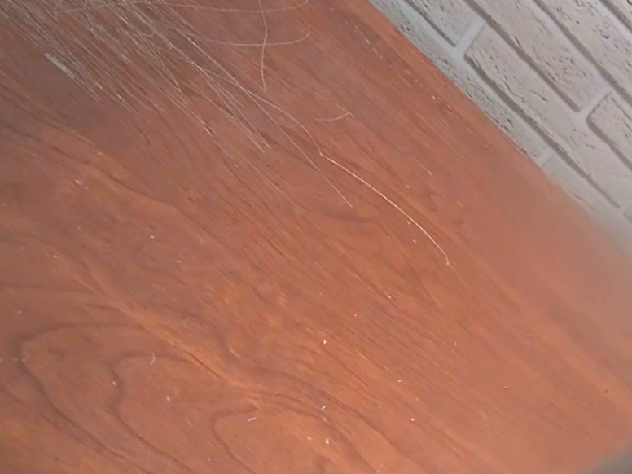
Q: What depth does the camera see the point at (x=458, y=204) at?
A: 17.7 inches
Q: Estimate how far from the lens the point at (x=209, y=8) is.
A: 17.7 inches
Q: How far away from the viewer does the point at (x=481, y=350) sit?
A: 13.9 inches
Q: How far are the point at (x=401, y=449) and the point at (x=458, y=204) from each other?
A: 8.9 inches
